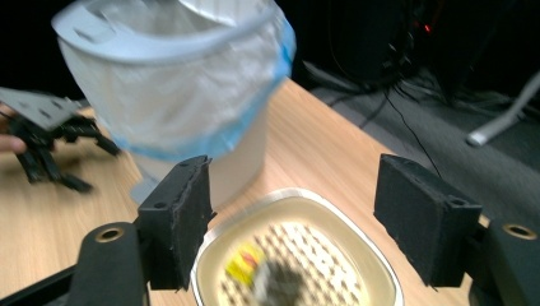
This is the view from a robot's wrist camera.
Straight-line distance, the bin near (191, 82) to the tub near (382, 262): 0.218 m.
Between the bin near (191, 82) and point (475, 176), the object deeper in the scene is point (475, 176).
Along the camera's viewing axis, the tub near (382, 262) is 0.221 m out.
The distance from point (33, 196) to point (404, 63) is 2.020 m.
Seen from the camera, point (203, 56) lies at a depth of 0.232 m.
